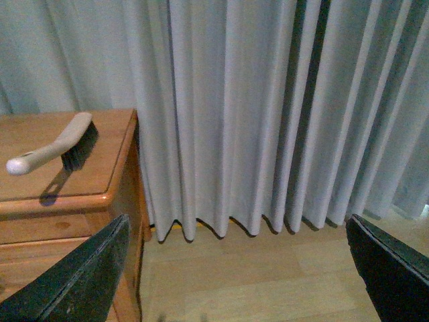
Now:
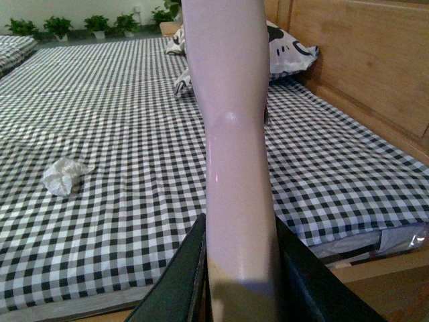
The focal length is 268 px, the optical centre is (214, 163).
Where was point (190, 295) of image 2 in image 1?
on the gripper
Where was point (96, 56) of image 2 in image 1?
hidden
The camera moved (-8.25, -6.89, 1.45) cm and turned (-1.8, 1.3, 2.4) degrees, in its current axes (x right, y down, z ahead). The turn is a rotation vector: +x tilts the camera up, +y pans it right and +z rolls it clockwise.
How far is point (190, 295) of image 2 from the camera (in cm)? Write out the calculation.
Same point in image 1: it moves with the camera, so can't triangulate
Depth ~ 6.4 cm
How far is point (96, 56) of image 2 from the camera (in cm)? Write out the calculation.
Same point in image 1: hidden, so can't triangulate
Depth ~ 123.4 cm
